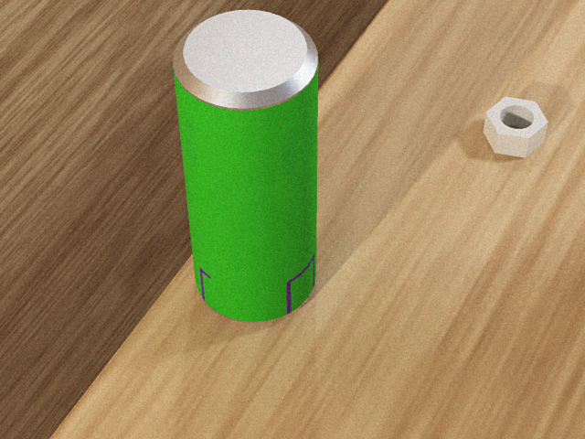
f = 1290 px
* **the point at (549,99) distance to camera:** 25.4in
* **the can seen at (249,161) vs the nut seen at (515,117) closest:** the can
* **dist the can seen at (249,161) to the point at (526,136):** 7.2in
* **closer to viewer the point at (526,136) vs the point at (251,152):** the point at (251,152)
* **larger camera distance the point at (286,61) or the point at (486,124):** the point at (486,124)
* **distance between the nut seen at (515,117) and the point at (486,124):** 0.7in
